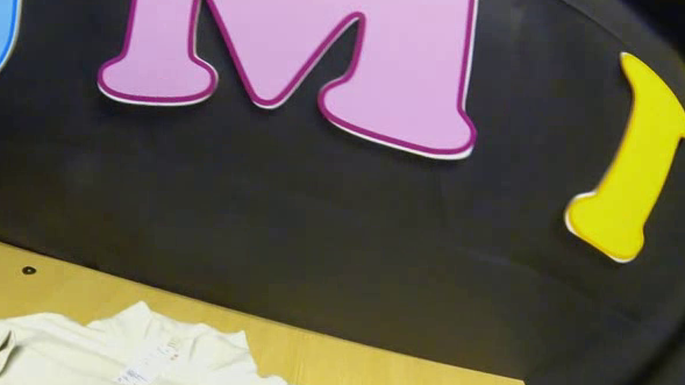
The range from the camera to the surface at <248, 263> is 450 mm.
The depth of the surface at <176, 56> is 310 mm.
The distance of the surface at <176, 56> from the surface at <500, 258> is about 426 mm.
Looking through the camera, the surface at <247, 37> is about 310 mm away.
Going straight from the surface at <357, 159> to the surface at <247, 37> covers 165 mm.
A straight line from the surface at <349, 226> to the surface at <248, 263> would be 144 mm long.
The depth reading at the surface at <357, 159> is 373 mm.
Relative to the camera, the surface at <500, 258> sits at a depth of 430 mm.
